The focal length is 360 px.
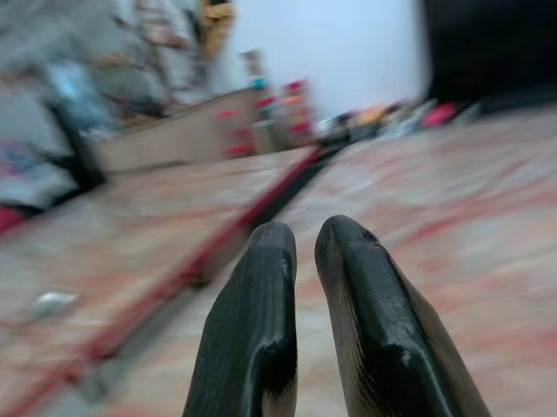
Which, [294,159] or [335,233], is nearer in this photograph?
[335,233]

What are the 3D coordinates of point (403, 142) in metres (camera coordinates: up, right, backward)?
(0.174, 0.294, -0.867)

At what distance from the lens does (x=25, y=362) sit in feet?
1.323

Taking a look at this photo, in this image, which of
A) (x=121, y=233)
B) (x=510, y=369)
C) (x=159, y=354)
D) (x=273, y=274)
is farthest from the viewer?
(x=121, y=233)

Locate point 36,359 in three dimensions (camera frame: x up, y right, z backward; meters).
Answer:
(-0.169, -0.286, -0.404)

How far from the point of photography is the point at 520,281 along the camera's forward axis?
299mm

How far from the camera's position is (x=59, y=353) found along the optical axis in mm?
401

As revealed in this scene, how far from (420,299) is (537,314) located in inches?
10.39

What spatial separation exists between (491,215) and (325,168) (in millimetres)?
446

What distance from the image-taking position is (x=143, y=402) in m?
0.294

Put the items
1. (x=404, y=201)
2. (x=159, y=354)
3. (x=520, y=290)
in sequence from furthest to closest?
(x=404, y=201) > (x=159, y=354) > (x=520, y=290)

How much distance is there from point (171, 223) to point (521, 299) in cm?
66.6

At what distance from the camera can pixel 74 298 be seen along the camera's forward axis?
0.512m

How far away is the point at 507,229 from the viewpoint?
37.1cm

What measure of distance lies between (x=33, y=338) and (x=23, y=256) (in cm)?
53.2

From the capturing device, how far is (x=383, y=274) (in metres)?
0.067

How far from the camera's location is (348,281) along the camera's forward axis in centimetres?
6.9

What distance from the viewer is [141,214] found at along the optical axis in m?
0.894

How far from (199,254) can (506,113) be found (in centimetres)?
82.9

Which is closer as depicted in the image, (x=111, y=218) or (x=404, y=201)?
(x=404, y=201)

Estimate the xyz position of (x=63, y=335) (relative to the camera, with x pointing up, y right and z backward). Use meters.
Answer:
(-0.152, -0.273, -0.432)

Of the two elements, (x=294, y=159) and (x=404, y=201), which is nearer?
(x=404, y=201)

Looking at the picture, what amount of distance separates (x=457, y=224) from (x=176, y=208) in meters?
0.646
